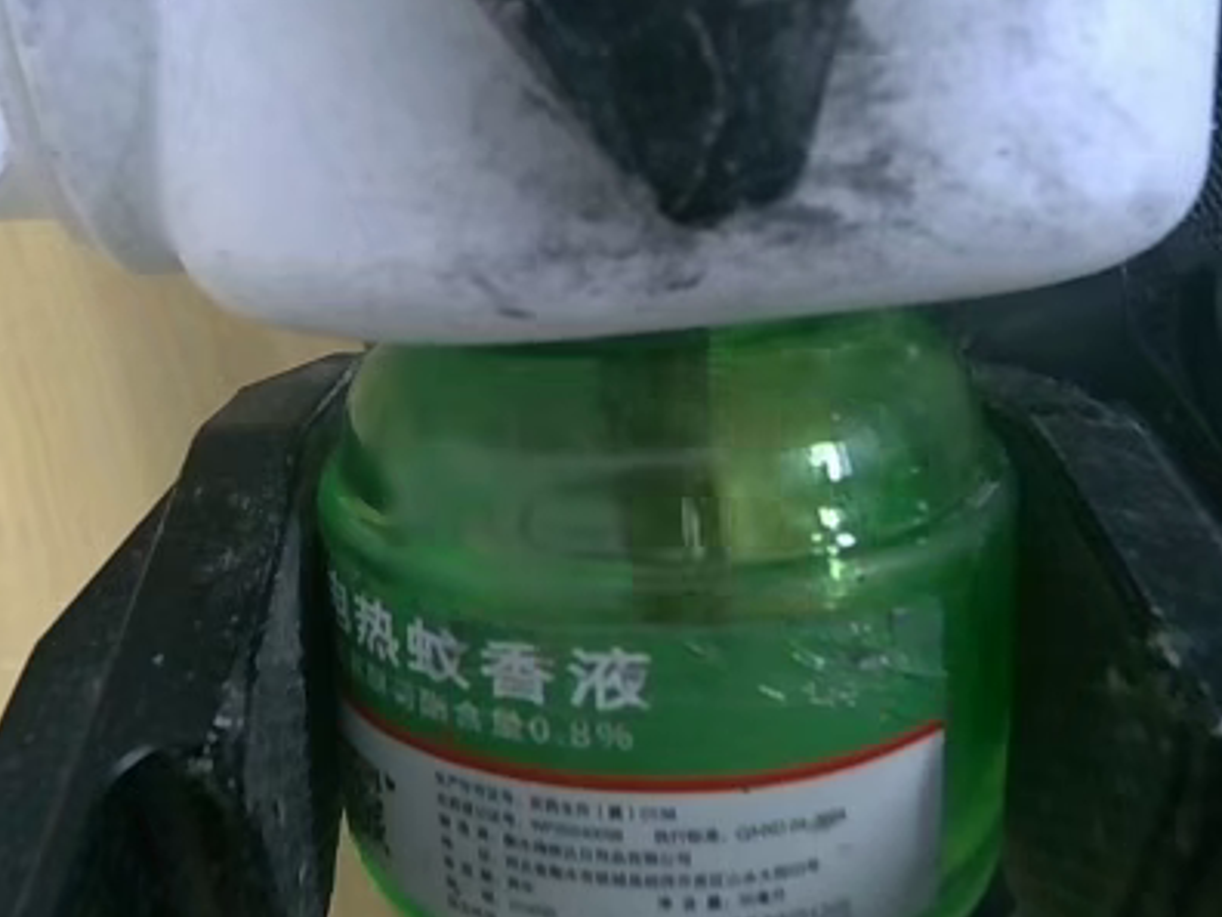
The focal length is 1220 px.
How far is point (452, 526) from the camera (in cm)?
6.5
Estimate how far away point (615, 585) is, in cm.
6.2
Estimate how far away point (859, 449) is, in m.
0.065
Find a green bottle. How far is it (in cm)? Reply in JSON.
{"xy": [674, 591], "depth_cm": 6.1}
